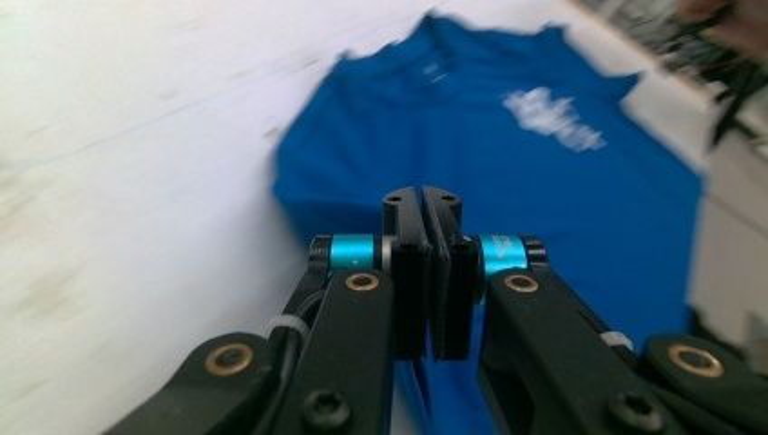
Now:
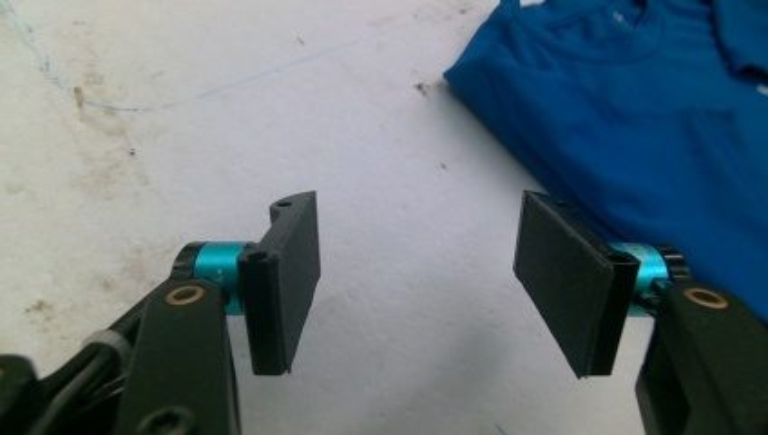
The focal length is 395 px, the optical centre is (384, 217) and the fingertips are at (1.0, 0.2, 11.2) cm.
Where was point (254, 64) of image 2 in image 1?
[125, 119]
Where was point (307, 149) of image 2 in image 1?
[172, 192]
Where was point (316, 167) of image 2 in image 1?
[180, 208]
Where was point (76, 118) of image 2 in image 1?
out of view
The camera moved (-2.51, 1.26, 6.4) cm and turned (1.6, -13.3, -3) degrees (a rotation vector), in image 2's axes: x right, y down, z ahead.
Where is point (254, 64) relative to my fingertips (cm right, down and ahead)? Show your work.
In image 1: (125, 119)
Lens distortion: small
Corrected for the turn = (125, 119) rotated by (-1.6, 13.3, 3) degrees = (246, 131)
Parallax in y = 131 - 64 = 67 px
Pixels from centre = 131 - 217 = -86 px
Depth = (focal length * move down - pixels from centre * move ahead) / parallax = (395 * 1.26 - (-86) * 6.4) / 67 = (497.7 - (-550.4)) / 67 = 1048.1 / 67 = 15.6 cm
Right of the camera = (x - centre x) * depth / focal length = (254 - 384) * 15.6 / 395 = -5.1 cm
Down from the camera = (y - centre y) * depth / focal length = (64 - 217) * 15.6 / 395 = -6.0 cm
From the fingertips = (right, down, depth) - fingertips = (-5.1, -6.0, 15.6) - (1.0, 0.2, 11.2) = (-6.1, -6.2, 4.4) cm
If I closed now, would that point be between the fingertips? no
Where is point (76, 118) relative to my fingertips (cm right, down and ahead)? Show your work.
In image 1: out of view, so can't triangulate
Estimated depth: about 13.1 cm
Right of the camera = (x - centre x) * depth / focal length = (76 - 384) * 13.1 / 395 = -10.2 cm
Down from the camera = (y - centre y) * depth / focal length = (118 - 217) * 13.1 / 395 = -3.3 cm
From the fingertips = (right, down, depth) - fingertips = (-10.2, -3.3, 13.1) - (1.0, 0.2, 11.2) = (-11.2, -3.5, 1.9) cm
If I closed now, would that point be between the fingertips? no
